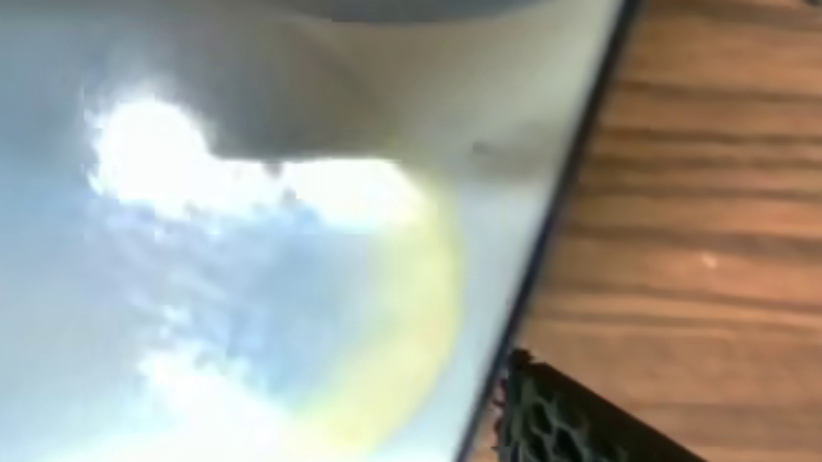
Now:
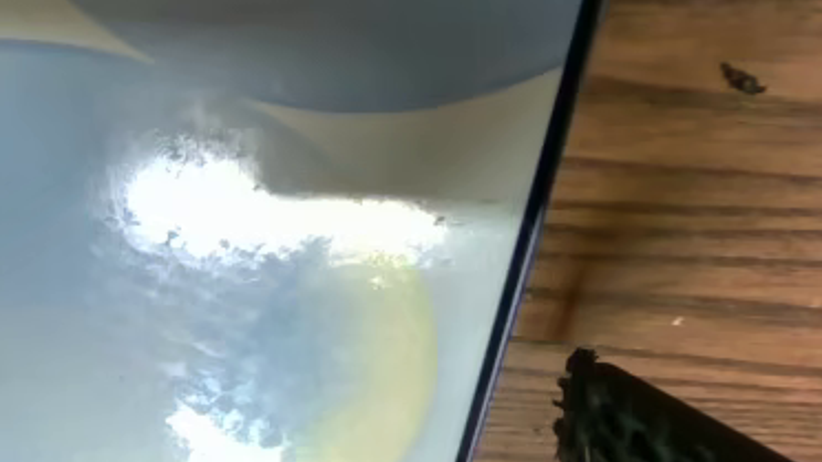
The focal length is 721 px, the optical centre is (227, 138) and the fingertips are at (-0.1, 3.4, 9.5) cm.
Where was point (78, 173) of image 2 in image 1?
[74, 95]
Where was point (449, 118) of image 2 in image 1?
[496, 30]
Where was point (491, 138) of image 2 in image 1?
[539, 55]
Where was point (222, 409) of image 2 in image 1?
[228, 355]
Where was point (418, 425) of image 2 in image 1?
[440, 367]
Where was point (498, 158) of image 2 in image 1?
[544, 78]
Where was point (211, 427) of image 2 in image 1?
[215, 374]
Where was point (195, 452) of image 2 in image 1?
[194, 402]
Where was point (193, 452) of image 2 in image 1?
[191, 402]
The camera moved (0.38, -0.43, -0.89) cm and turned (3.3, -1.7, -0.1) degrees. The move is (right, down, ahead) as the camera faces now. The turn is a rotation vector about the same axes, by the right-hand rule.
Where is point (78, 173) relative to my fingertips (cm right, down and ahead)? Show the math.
Same point in image 1: (74, 95)
Lens distortion: small
Corrected for the turn = (74, 95) rotated by (-3.3, 1.7, 0.1) degrees = (97, 136)
Disparity in y = 136 - 173 = -37 px
Pixels from centre = 136 - 138 = -2 px
Depth = (focal length * move down - pixels from centre * move ahead) / disparity = (721 * (-0.43) - (-2) * (-0.89)) / (-37) = (-310.03 - 1.78) / (-37) = -311.81 / (-37) = 8.4 cm
Right of the camera = (x - centre x) * depth / focal length = (78 - 227) * 8.4 / 721 = -1.7 cm
Down from the camera = (y - centre y) * depth / focal length = (173 - 138) * 8.4 / 721 = 0.4 cm
From the fingertips = (right, down, depth) - fingertips = (-1.7, 0.4, 8.4) - (-0.1, 3.4, 9.5) = (-1.6, -3.0, -1.1) cm
Between the fingers? no
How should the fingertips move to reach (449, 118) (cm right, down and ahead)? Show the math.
Same point in image 1: (496, 30)
Lens distortion: small
Corrected for the turn = (496, 30) rotated by (-3.3, 1.7, 0.1) degrees = (519, 72)
Disparity in x = 519 - 449 = 70 px
Pixels from centre = 519 - 227 = 292 px
Depth = (focal length * move right - pixels from centre * move ahead) / disparity = (721 * 0.38 - 292 * (-0.89)) / 70 = (273.98 - (-259.88)) / 70 = 533.86 / 70 = 7.6 cm
Right of the camera = (x - centre x) * depth / focal length = (449 - 227) * 7.6 / 721 = 2.3 cm
Down from the camera = (y - centre y) * depth / focal length = (118 - 138) * 7.6 / 721 = -0.2 cm
From the fingertips = (right, down, depth) - fingertips = (2.3, -0.2, 7.6) - (-0.1, 3.4, 9.5) = (2.4, -3.6, -1.9) cm
Between the fingers? no
